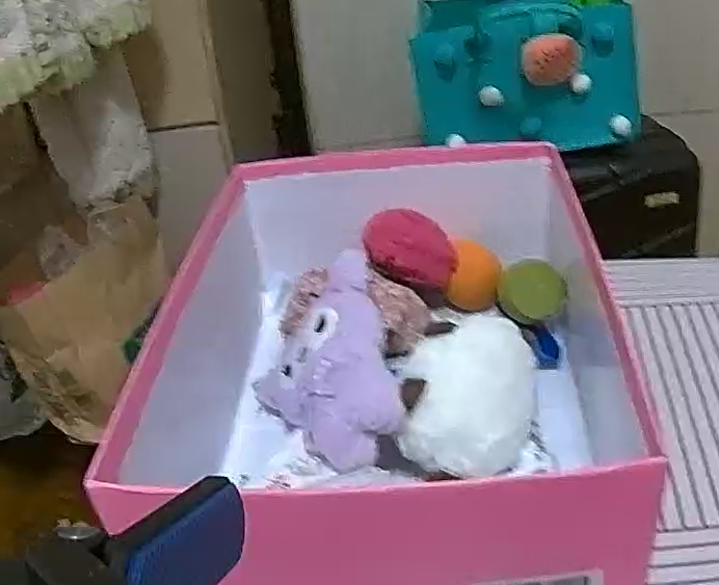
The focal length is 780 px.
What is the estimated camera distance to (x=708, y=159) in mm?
1230

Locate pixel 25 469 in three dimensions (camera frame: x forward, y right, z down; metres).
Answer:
(1.439, -0.686, 0.347)

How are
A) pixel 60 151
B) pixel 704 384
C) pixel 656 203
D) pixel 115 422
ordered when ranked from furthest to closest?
pixel 60 151, pixel 656 203, pixel 704 384, pixel 115 422

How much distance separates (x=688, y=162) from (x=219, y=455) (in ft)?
2.786

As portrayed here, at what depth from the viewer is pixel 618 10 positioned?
0.920 meters

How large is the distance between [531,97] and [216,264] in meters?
0.674

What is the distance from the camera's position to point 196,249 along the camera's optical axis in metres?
0.404

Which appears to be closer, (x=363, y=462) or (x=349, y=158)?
(x=363, y=462)

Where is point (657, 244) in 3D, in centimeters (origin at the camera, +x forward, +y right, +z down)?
(105.9, 42.7, -7.1)

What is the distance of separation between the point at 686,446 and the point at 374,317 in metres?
0.180

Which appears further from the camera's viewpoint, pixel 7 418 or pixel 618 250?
pixel 7 418

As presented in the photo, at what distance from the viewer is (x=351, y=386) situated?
36.3 cm

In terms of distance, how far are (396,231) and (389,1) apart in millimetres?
756

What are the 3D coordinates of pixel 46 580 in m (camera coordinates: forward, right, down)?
(0.087, -0.040, 0.035)

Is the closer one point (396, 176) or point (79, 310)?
point (396, 176)

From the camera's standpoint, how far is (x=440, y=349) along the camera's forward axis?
36.5 centimetres

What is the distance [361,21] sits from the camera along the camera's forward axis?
1.117 meters

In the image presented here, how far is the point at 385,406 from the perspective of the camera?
353mm

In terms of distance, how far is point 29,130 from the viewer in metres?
1.302

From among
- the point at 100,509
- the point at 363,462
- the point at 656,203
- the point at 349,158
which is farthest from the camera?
the point at 656,203

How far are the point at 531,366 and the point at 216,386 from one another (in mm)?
171

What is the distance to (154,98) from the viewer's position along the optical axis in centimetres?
130.5

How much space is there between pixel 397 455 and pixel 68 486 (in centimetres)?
121.0
